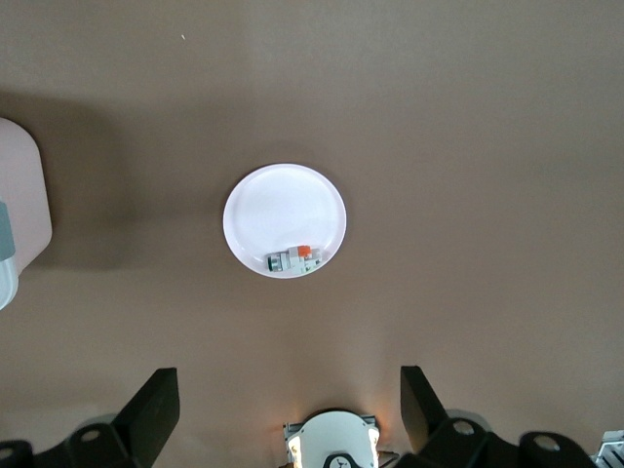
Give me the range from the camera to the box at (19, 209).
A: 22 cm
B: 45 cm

B

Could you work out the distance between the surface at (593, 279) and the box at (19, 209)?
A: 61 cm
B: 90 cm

B

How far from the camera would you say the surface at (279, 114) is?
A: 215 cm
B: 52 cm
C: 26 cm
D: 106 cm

B

